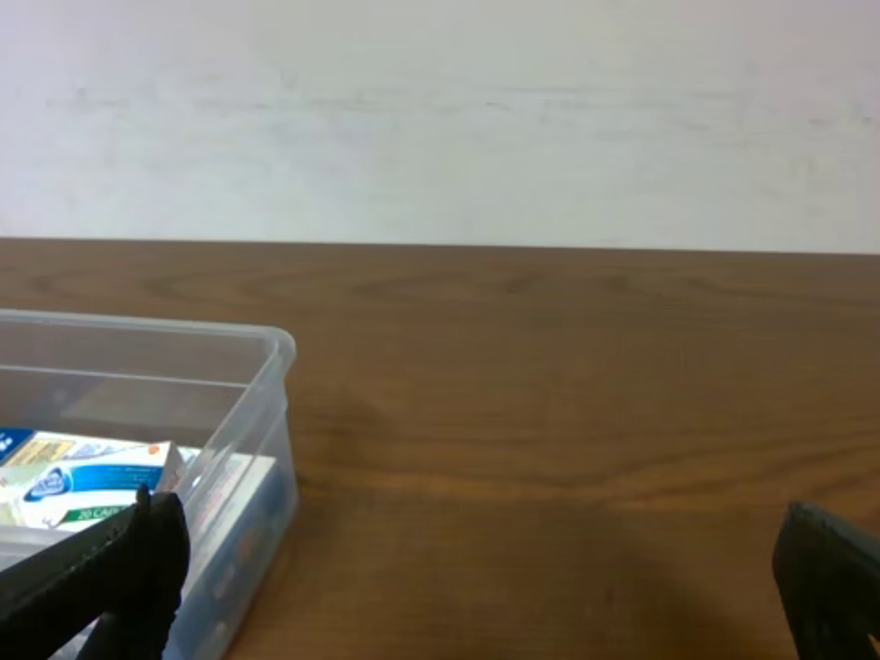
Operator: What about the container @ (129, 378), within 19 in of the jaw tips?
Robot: yes
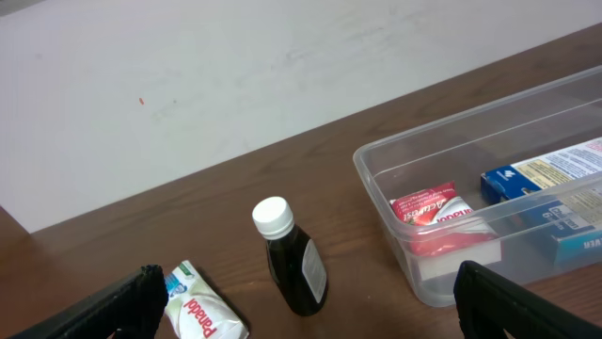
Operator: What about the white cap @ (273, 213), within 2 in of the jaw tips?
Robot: no
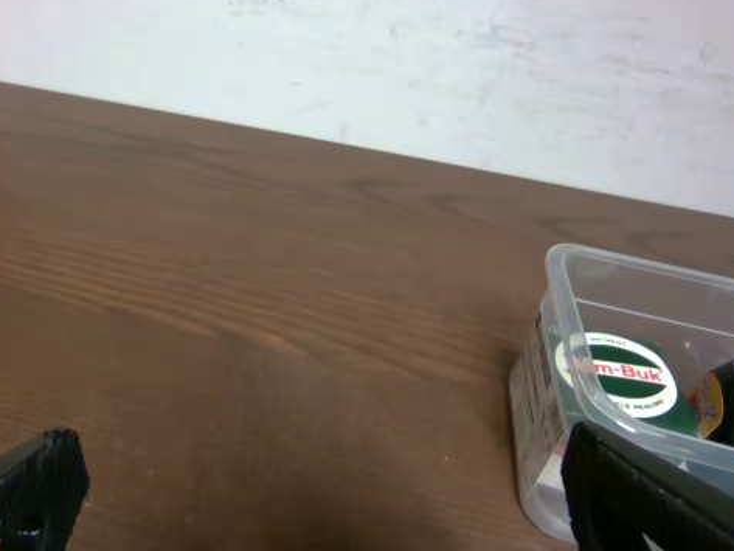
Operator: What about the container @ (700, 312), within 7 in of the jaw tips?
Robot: no
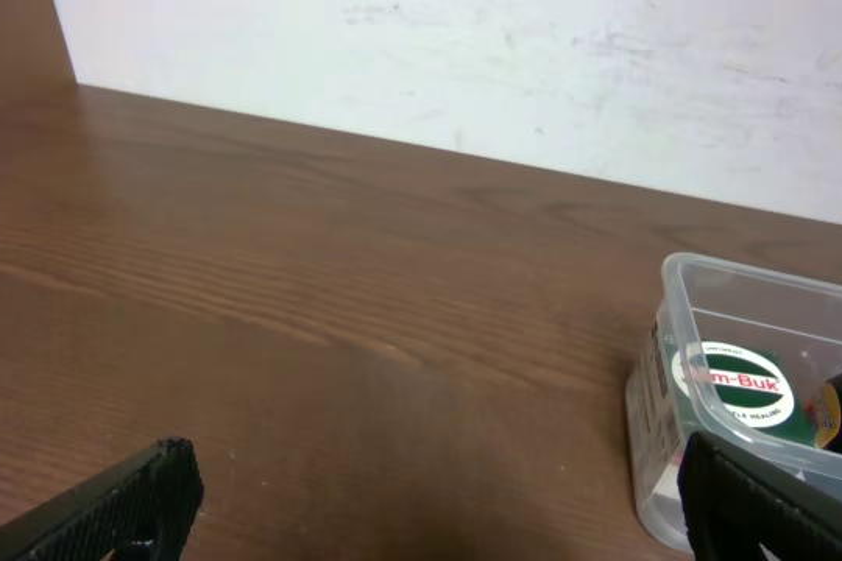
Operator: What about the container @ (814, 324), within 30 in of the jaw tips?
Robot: yes
